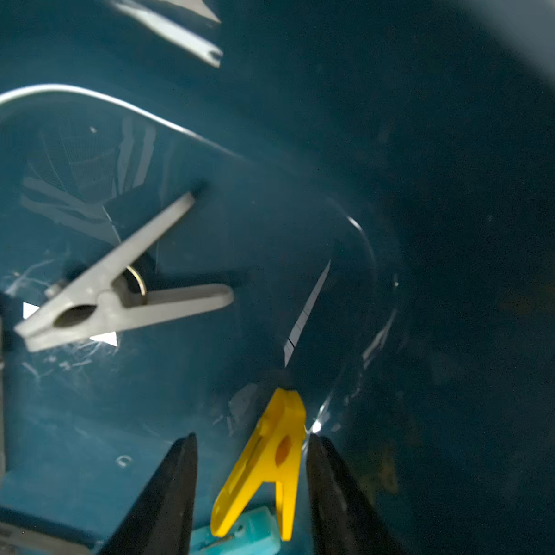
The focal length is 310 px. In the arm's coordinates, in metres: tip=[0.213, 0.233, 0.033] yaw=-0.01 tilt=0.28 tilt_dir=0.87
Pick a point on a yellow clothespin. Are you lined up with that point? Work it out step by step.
Yellow clothespin: pixel (269, 457)
Going straight down, the gripper lands at: (247, 414)
Error right in the image ≈ 0.006 m
Error up in the image ≈ -0.011 m
Image right, in the arm's axes = (cos(yaw), sin(yaw)) = (cos(-0.01), sin(-0.01)) = (1.000, -0.010)
Image up, in the arm's axes = (-sin(yaw), cos(yaw)) = (0.010, 1.000)
Move = error right × image right + error up × image up = 0.006 × (1.000, -0.010) + (-0.011) × (0.010, 1.000) = (0.006, -0.011) m
Target = tip + move = (0.213, 0.233) + (0.006, -0.011) = (0.219, 0.222) m
Distance to move = √(0.006² + (-0.011)²) = 0.013 m
Lined up (within 0.02 m)? 0.013 < 0.02, so yes
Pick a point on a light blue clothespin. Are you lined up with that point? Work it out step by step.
Light blue clothespin: pixel (242, 533)
Going straight down, the gripper lands at: (247, 414)
Error right in the image ≈ -0.003 m
Error up in the image ≈ -0.047 m
Image right, in the arm's axes = (cos(yaw), sin(yaw)) = (cos(-0.01), sin(-0.01)) = (1.000, -0.010)
Image up, in the arm's axes = (-sin(yaw), cos(yaw)) = (0.010, 1.000)
Move = error right × image right + error up × image up = -0.003 × (1.000, -0.010) + (-0.047) × (0.010, 1.000) = (-0.003, -0.047) m
Target = tip + move = (0.213, 0.233) + (-0.003, -0.047) = (0.210, 0.186) m
Distance to move = √((-0.003)² + (-0.047)²) = 0.047 m
Lined up (within 0.02 m)? 0.047 ≥ 0.02, so no
